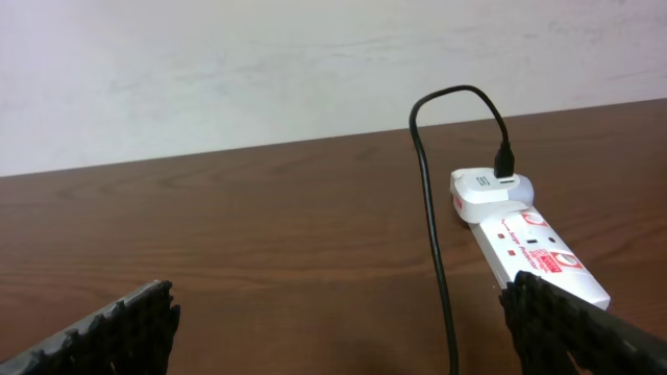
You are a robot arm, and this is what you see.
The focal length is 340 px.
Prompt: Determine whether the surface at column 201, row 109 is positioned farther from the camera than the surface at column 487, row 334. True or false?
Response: True

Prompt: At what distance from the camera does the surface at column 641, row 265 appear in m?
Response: 0.280 m

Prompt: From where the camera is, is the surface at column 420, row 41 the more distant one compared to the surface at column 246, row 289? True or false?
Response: True

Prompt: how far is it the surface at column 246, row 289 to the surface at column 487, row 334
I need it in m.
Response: 0.216 m

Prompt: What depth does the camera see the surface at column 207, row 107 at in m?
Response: 0.606 m

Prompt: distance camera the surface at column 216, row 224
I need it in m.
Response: 0.437 m

